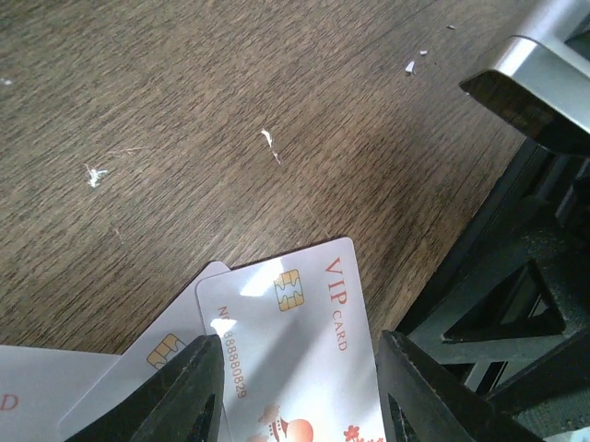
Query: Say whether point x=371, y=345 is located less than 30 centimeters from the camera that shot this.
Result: yes
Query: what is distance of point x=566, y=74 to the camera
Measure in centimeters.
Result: approx. 7.8 centimeters
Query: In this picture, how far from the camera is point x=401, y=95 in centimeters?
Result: approx. 13.7 centimeters
